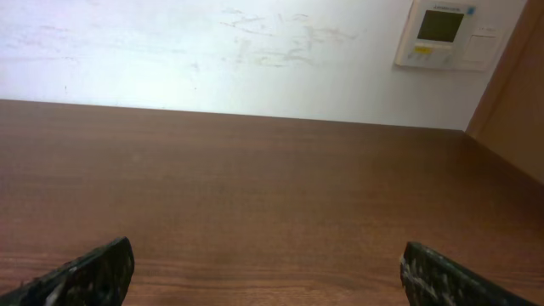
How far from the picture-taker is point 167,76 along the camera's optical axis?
0.577 meters

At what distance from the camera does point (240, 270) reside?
0.283 metres

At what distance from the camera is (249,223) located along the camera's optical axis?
34.3 centimetres

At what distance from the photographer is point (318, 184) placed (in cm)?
42.9

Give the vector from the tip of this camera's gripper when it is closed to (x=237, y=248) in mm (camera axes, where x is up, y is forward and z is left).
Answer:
(-73, 212, 35)

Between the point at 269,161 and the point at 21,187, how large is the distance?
0.343m

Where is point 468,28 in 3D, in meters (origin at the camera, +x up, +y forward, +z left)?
(0.260, 0.575, -0.420)

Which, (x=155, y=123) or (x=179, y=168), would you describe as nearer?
(x=179, y=168)

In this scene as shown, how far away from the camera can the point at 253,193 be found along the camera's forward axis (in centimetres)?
39.4

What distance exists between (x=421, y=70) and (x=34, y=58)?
808 mm

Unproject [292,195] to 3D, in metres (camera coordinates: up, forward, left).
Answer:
(-0.063, 0.397, -0.033)

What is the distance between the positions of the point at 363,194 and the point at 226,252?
0.751ft

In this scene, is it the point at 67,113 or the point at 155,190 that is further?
the point at 67,113

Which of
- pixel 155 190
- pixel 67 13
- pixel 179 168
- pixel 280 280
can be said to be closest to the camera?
pixel 280 280

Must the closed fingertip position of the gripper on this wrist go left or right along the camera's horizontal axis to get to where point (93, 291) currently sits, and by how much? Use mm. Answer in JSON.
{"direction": "left", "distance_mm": 48}

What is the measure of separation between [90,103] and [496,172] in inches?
33.06

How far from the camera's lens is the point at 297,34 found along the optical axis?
1.831 feet

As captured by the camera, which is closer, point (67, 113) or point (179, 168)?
point (179, 168)

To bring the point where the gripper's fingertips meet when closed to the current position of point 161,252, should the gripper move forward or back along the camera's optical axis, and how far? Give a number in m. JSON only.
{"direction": "forward", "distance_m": 0.196}

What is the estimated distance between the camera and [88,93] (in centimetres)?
58.1

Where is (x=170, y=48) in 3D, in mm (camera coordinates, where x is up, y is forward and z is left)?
(209, 550, 199)

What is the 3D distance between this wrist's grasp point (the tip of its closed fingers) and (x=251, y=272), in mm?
208

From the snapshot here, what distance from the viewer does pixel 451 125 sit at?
0.694 meters

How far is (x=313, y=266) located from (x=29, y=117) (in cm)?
57.7

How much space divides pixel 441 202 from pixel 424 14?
1.259 feet

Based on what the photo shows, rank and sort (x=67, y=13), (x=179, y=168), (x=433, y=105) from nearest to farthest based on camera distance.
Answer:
(x=179, y=168) → (x=67, y=13) → (x=433, y=105)

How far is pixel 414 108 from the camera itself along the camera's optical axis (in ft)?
2.174
